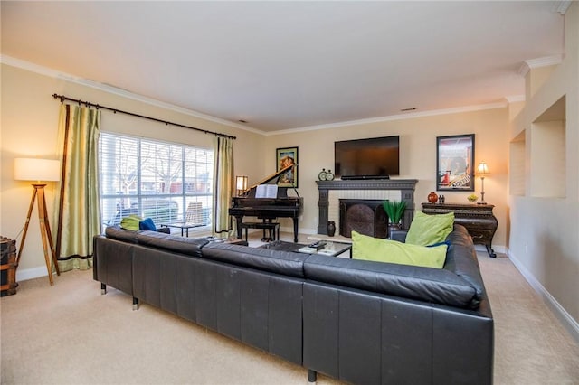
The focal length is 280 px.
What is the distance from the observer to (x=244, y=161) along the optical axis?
6730 millimetres

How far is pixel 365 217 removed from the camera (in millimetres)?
5938

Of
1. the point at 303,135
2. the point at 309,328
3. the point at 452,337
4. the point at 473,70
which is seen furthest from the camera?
the point at 303,135

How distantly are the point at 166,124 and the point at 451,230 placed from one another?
474 cm

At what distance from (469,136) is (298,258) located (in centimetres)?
487

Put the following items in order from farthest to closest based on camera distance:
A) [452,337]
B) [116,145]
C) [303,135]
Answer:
[303,135], [116,145], [452,337]

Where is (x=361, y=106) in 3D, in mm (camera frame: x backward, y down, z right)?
(-5047, -1569, 1306)

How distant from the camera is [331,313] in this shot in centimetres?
150

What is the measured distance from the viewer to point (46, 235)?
3.50 meters

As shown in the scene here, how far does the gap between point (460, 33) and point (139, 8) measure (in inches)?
115

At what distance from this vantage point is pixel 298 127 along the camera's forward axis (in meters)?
6.83

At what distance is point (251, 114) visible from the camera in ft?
18.4

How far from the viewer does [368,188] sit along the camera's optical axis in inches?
233

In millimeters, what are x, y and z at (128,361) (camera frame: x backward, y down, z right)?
(-1862, 1137, -1076)

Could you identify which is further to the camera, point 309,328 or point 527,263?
point 527,263

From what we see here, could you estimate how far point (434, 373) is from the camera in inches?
49.4

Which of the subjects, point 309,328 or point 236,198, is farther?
point 236,198

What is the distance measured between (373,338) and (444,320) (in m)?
0.35

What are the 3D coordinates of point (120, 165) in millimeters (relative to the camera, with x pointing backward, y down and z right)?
(-4383, -421, -2661)

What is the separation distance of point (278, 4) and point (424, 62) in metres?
1.98

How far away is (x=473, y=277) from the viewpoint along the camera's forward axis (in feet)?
4.29

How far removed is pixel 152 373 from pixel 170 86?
3668 mm

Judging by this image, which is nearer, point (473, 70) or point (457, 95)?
point (473, 70)
